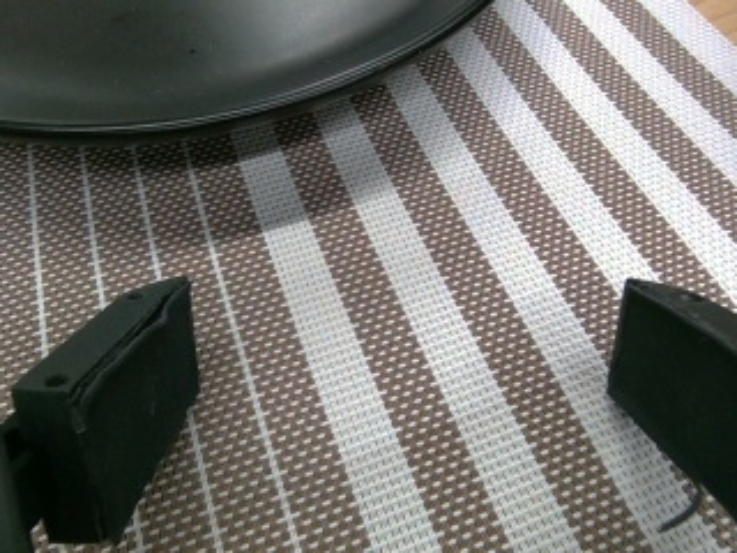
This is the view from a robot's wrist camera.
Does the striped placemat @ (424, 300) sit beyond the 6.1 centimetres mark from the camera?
Yes

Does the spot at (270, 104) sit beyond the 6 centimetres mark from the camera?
Yes

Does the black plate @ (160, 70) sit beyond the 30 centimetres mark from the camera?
No

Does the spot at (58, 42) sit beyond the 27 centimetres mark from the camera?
No

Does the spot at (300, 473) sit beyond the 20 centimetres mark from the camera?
No

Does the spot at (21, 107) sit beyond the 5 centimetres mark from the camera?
Yes

